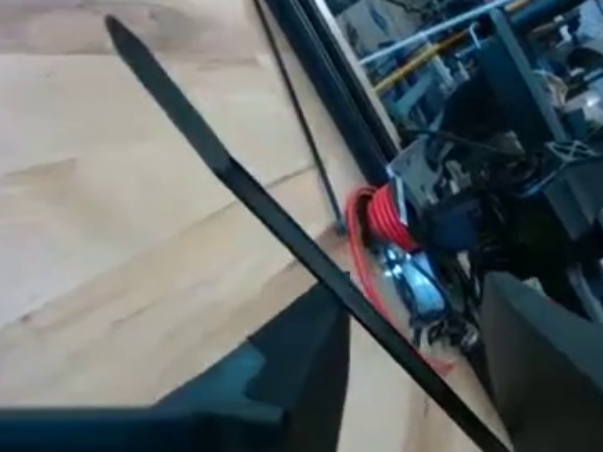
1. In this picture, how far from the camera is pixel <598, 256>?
The distance from the camera to pixel <598, 256> is 84.6 cm.
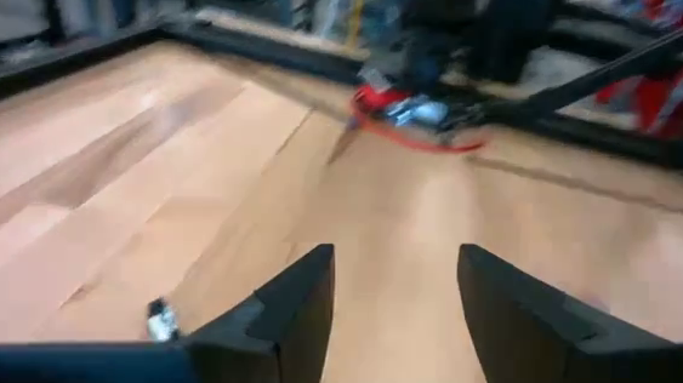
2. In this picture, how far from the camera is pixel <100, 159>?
The distance from the camera to pixel <100, 159> is 31.5 cm.
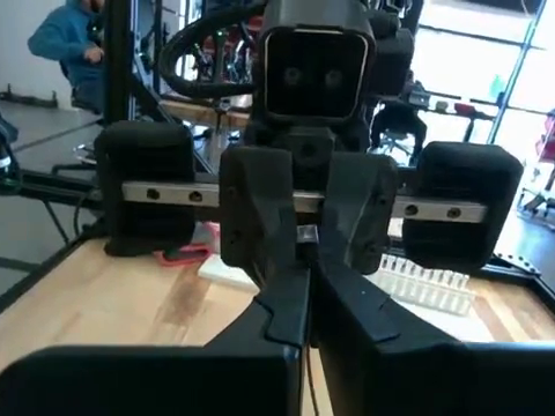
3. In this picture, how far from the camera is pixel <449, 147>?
The distance from the camera to pixel <449, 147> is 15.9 cm.
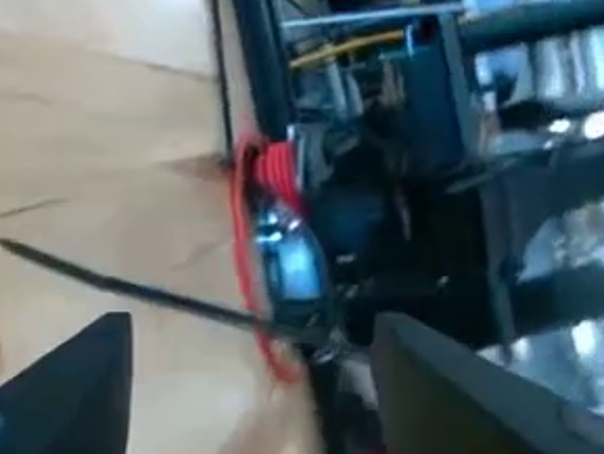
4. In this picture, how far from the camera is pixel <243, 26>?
The distance from the camera to pixel <243, 26> is 49.9 cm.
